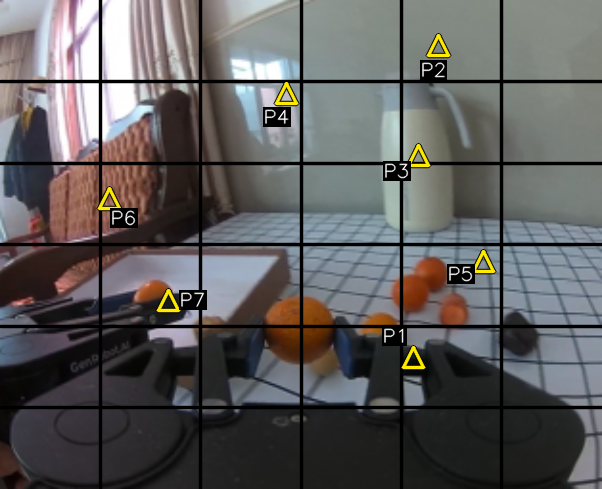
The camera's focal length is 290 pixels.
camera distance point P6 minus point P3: 42.6 cm
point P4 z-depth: 67.0 cm
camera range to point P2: 45.3 cm
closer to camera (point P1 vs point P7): point P1
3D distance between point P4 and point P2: 38.8 cm
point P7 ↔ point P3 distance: 43.2 cm
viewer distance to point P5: 36.0 cm
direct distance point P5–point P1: 35.4 cm
